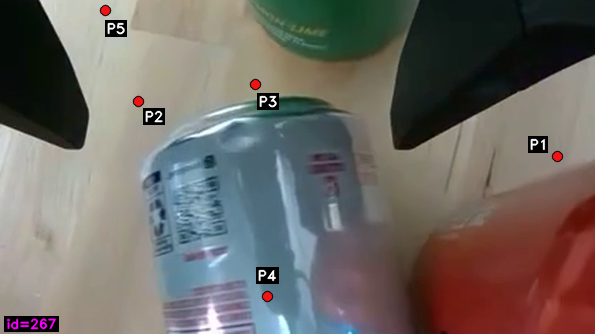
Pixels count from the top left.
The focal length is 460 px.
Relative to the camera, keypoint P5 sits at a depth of 182 mm.
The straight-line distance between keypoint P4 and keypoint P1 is 114 mm.
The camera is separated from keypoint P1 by 156 mm.
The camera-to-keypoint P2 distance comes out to 174 mm.
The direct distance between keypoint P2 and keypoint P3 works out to 46 mm.
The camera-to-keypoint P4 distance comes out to 95 mm.
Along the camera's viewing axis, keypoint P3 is 170 mm out.
